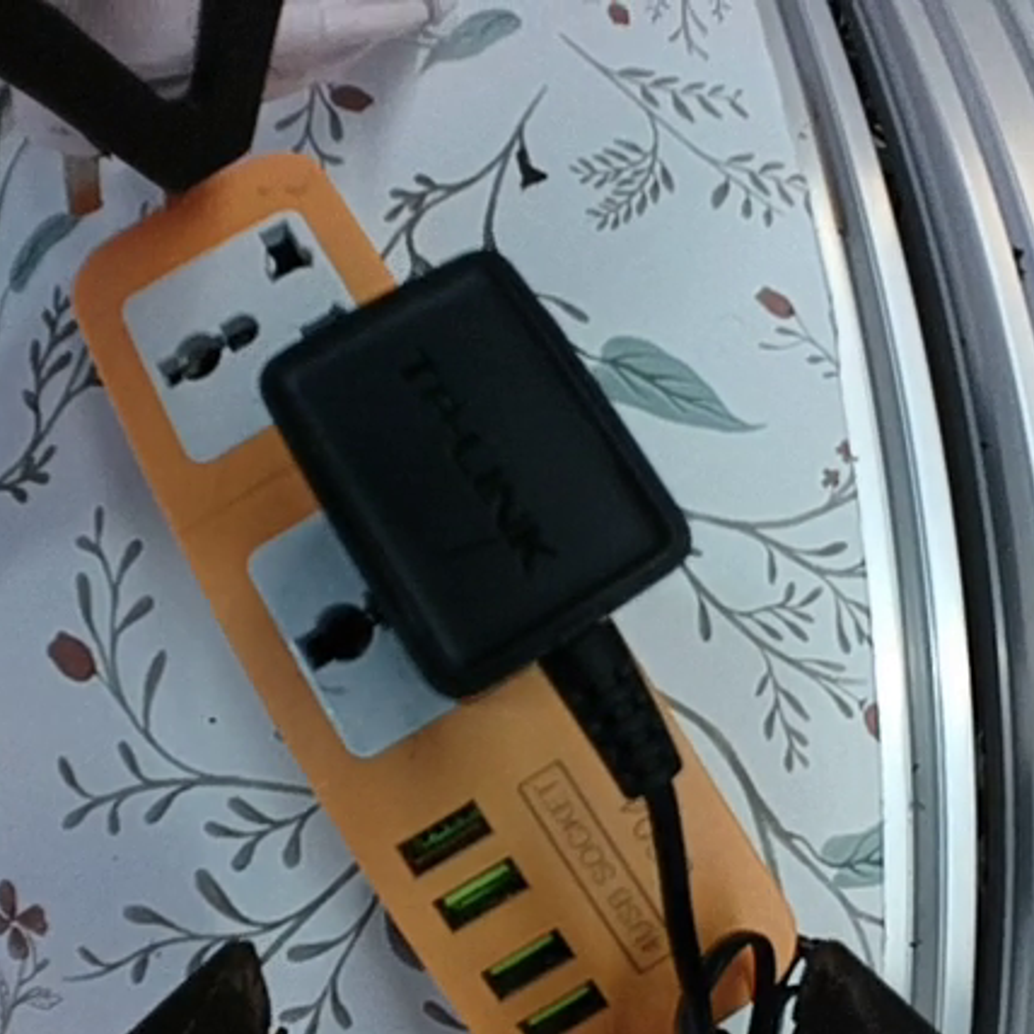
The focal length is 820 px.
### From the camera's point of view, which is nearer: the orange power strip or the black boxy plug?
The black boxy plug is the nearer one.

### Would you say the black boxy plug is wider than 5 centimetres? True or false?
False.

